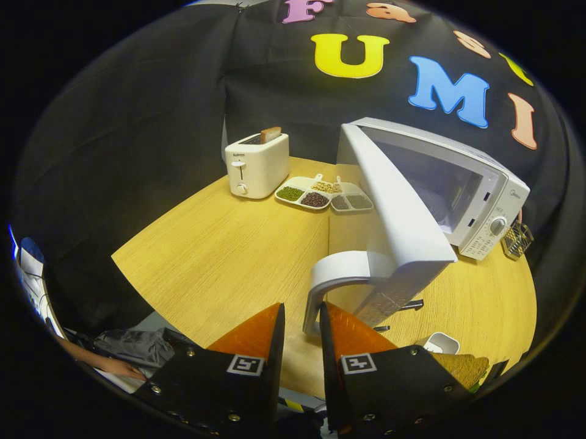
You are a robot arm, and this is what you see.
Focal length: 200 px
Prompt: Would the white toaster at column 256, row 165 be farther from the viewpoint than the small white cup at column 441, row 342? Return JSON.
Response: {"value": true}

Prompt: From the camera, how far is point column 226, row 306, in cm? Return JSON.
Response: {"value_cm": 27}

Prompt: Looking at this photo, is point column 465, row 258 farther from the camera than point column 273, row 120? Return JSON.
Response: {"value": false}

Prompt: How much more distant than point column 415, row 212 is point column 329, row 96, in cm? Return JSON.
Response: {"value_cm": 55}

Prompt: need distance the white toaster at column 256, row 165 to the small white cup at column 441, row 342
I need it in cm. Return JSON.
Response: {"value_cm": 56}

